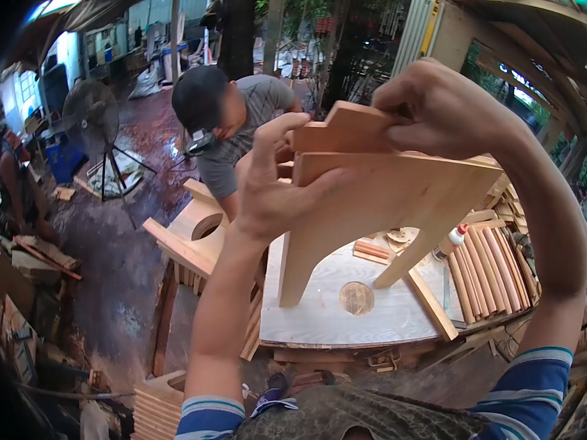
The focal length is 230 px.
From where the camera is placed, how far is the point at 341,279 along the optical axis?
2.275 feet

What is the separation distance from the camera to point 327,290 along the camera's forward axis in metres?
0.68

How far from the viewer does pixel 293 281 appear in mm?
478

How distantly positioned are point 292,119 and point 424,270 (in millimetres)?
798

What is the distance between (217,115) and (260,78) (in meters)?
0.33

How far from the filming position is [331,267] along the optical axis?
73.6 centimetres

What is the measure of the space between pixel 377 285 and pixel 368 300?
0.187 ft

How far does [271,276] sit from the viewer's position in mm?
677

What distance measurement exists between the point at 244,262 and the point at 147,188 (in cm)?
253.7

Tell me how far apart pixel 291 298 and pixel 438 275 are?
59.1cm

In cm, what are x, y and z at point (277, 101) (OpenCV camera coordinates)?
(-7.1, -46.1, 79.3)

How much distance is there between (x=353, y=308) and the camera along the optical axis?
636mm

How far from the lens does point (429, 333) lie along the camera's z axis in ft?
1.89

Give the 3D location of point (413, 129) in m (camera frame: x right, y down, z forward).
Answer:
(0.094, -0.072, 0.150)

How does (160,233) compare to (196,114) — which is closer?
(196,114)

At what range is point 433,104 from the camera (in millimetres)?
119

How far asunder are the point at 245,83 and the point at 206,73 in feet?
0.94

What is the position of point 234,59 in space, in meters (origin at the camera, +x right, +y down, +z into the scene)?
(-0.615, -1.538, 1.733)

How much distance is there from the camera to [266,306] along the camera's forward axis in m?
0.62
